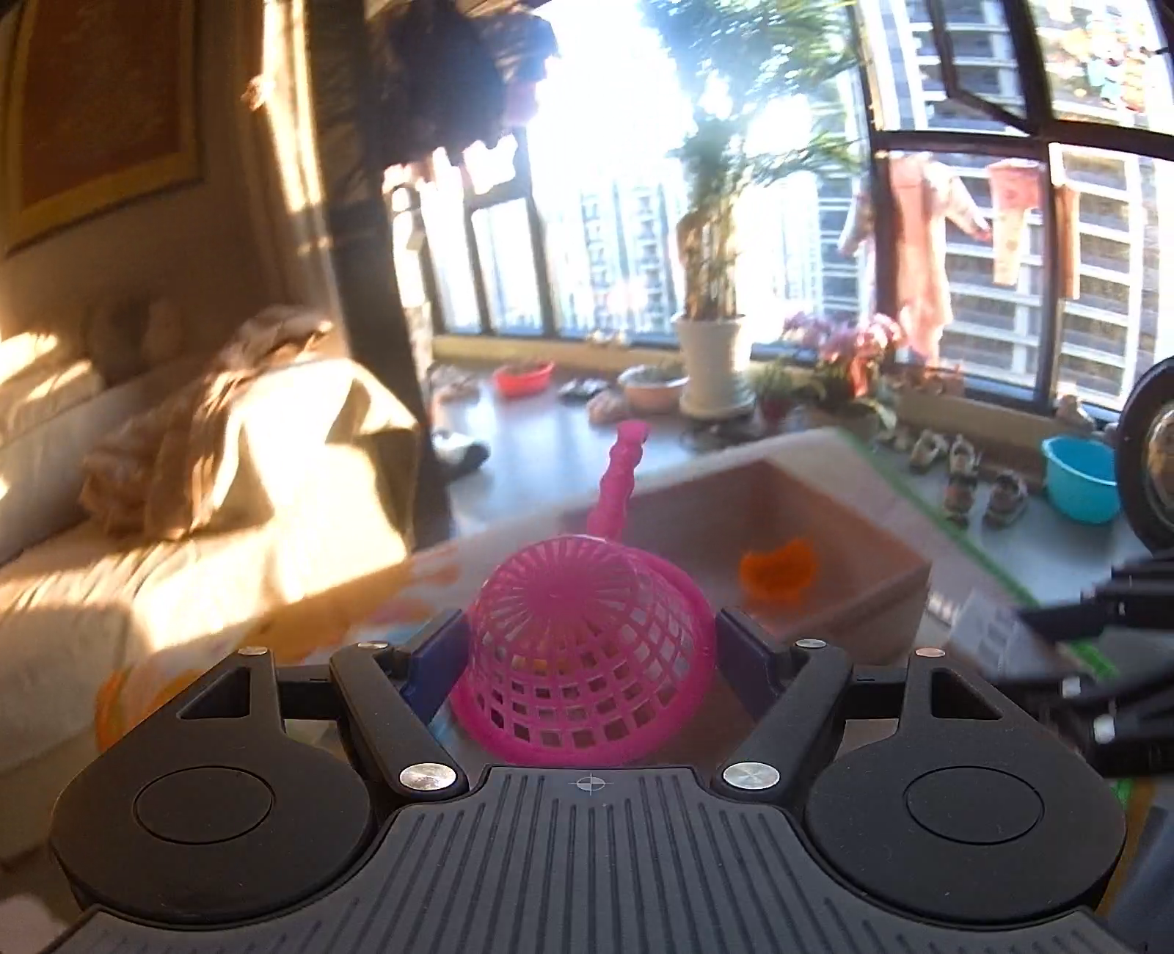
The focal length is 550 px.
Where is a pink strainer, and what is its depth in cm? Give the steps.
Pixel: (593, 637)
Endpoints: (473, 632), (708, 680)
Size in pixels = sqrt((708 - 473)**2 + (680 - 632)**2) = 240 px
Physical size ~ 5.8 cm
Depth = focal length * physical size / size in pixels = 550 * 5.8 / 240 = 13.3 cm
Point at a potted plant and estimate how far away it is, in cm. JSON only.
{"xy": [764, 51], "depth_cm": 144.8}
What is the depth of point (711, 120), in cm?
173.3
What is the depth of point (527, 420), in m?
2.589
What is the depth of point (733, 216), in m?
1.910
